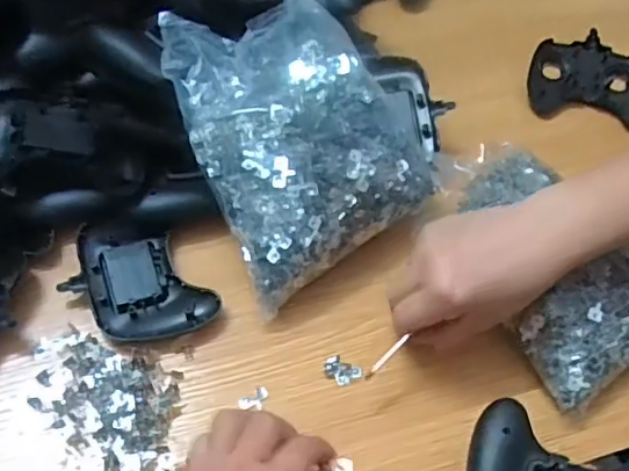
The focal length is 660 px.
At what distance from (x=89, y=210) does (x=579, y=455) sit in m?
0.400

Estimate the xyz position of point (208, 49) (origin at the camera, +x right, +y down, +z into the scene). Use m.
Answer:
(-0.077, -0.134, 0.487)

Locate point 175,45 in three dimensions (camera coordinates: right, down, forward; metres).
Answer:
(-0.102, -0.138, 0.494)

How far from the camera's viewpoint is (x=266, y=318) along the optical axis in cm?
51.0

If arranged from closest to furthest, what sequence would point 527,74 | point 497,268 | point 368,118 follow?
point 497,268 < point 368,118 < point 527,74

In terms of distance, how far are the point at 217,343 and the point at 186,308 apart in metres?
0.037

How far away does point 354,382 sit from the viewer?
485mm

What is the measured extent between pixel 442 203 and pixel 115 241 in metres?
0.271

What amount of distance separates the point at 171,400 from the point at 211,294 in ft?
0.287

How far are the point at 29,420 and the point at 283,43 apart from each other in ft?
1.107

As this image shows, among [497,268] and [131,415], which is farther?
[131,415]

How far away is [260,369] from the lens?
0.490m

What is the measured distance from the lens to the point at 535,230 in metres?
0.416

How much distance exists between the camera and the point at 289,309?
51.7 centimetres

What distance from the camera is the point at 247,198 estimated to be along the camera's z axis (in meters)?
0.483

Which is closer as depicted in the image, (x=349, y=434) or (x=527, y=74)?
(x=349, y=434)

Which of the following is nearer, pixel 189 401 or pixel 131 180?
pixel 189 401

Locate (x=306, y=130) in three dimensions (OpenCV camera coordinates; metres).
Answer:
(-0.006, -0.075, 0.483)

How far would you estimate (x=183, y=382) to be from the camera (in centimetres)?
47.8

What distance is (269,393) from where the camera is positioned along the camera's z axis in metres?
0.478

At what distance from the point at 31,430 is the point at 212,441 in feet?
0.512

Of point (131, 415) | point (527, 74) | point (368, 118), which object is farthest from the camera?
point (527, 74)

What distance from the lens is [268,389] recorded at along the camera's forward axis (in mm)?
481
